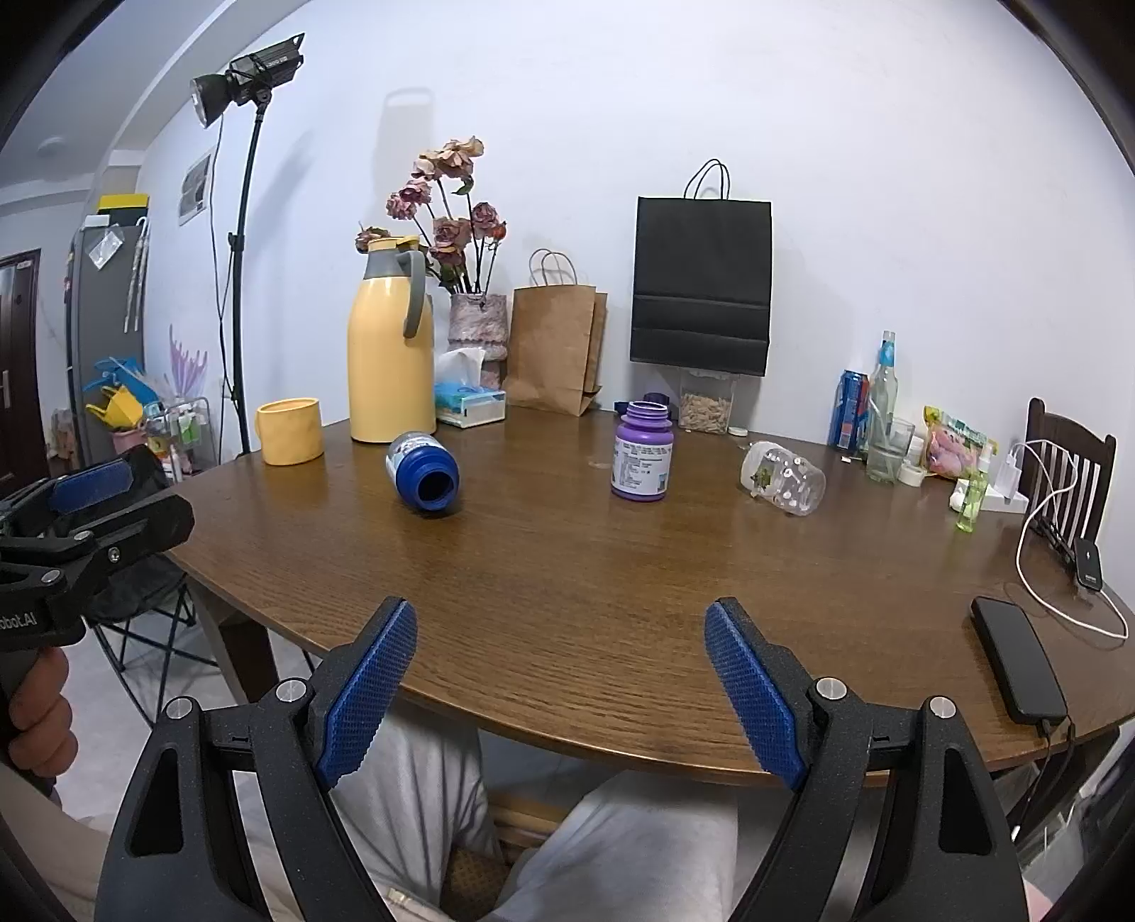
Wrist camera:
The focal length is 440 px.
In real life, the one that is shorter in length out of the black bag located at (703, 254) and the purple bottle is the purple bottle.
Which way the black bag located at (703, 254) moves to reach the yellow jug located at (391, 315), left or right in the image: left.
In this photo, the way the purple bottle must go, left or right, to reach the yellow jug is left.
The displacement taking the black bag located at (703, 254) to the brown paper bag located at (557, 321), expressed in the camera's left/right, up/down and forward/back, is 0.254 meters left, 0.075 meters down and 0.180 meters forward.
